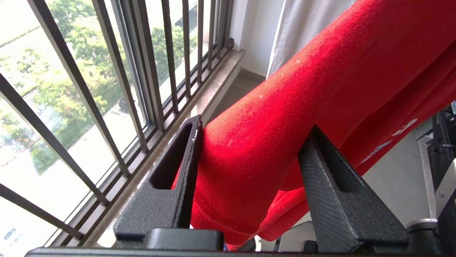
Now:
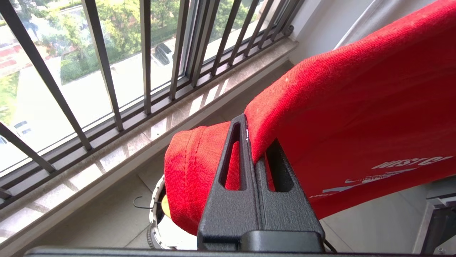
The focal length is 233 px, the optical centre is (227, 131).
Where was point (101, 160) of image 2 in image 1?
[98, 242]
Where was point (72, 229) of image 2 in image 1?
out of view
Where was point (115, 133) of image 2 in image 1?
[102, 209]
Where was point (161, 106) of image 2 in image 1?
[138, 163]
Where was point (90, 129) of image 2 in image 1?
[73, 218]
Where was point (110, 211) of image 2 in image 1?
out of view
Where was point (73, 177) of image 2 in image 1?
out of view
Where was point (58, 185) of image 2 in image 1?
out of view
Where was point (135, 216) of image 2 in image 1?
out of view
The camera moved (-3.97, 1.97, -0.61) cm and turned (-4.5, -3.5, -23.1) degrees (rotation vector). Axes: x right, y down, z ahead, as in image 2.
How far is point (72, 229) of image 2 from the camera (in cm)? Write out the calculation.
In image 1: out of view, so can't triangulate
Depth by eye ≈ 100.1 cm
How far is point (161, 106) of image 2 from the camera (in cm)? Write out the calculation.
In image 1: (138, 163)
Lens distortion: small
With the camera's turn undone = (138, 163) rotated by (4.5, 3.5, 23.1) degrees = (152, 111)
Parallax in x = 152 - 161 = -9 px, too small to triangulate
Depth by eye ≈ 100.1 cm
